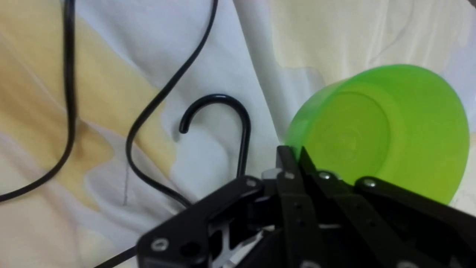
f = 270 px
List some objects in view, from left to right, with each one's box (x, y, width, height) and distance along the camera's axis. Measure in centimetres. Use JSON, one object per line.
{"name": "black cable", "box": [0, 0, 77, 202], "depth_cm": 15.3}
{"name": "black clothes hanger", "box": [0, 0, 251, 268], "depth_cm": 15.3}
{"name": "black clothes hanger", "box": [179, 94, 72, 83], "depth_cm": 19.9}

